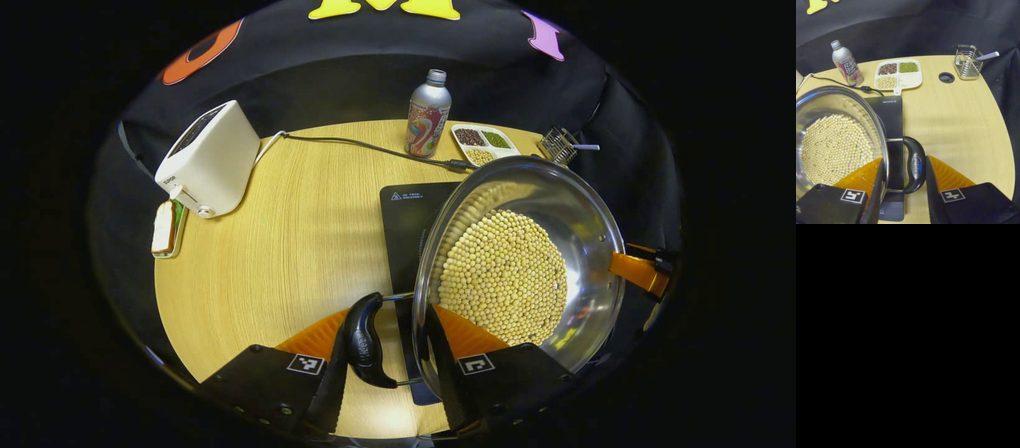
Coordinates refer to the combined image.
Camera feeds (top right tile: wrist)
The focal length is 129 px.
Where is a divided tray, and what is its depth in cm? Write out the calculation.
Pixel: (898, 74)
Edge pixels: (874, 79), (922, 74)
Size in pixels = √((922 − 874)² + (79 − 74)²) = 48 px
True size ≈ 16.1 cm
Depth = focal length × true size / size in pixels = 129 × 16.1 / 48 = 43.3 cm
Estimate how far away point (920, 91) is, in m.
0.377
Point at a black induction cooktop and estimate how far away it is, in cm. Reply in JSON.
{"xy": [892, 112], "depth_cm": 29.3}
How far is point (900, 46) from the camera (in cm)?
53.3
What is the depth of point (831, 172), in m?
0.183
